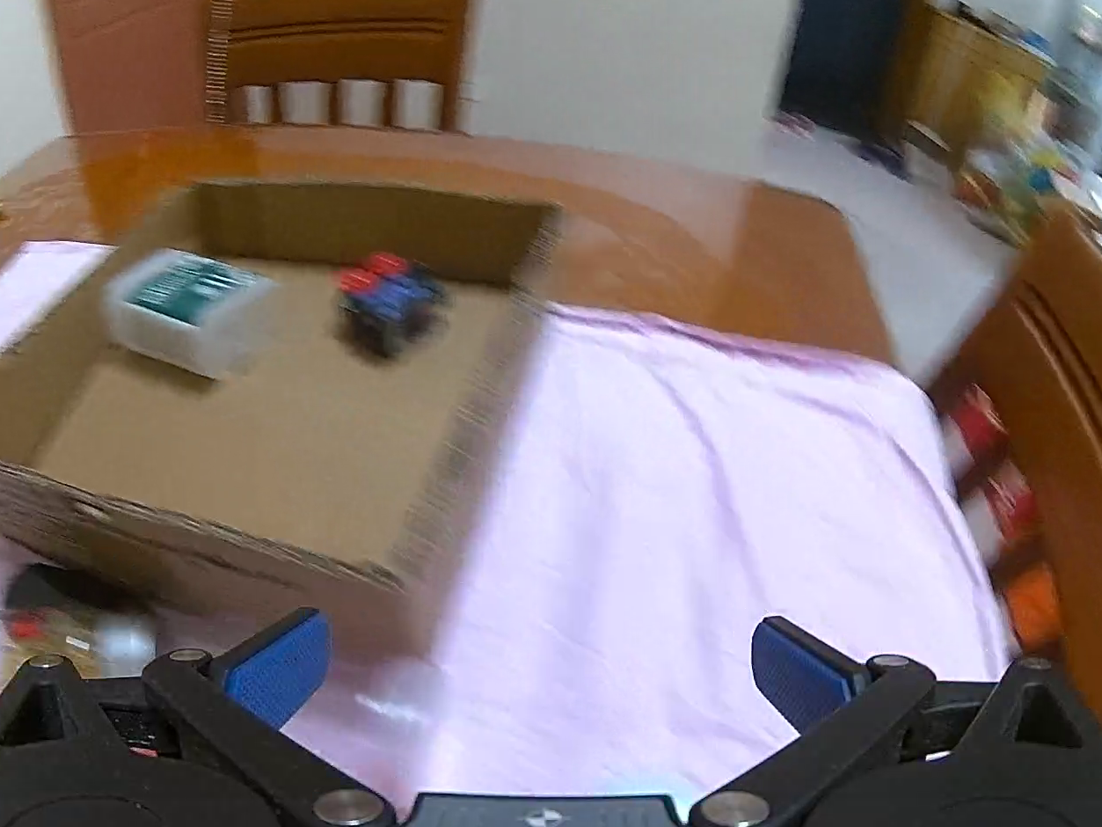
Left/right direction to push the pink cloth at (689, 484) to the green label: left.
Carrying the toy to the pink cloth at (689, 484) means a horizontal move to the right in the frame.
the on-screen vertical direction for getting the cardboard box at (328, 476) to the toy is up
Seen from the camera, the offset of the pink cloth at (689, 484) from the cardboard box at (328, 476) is 16.7 centimetres right, 0.4 centimetres down and 2.7 centimetres forward.
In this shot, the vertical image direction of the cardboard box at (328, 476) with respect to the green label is down.
